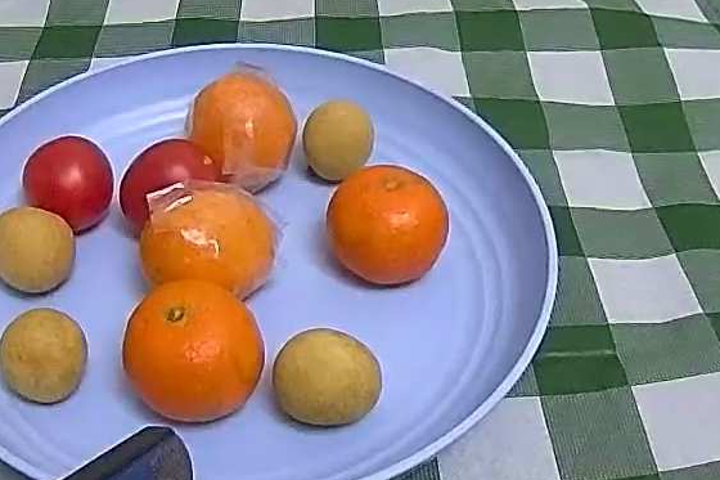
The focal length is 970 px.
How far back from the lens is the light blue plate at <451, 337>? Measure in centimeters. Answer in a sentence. Seen from the camera, the light blue plate at <451, 337> lies at a depth of 28.2cm.
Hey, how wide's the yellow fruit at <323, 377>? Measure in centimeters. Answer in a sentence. The real width of the yellow fruit at <323, 377> is roughly 2.9cm.
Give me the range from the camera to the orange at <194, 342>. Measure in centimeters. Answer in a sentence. Judging by eye, the orange at <194, 342> is 23.6cm from the camera.
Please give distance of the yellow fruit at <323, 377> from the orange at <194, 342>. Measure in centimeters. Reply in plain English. Straight-line distance, the yellow fruit at <323, 377> to the orange at <194, 342>: 3.5cm.
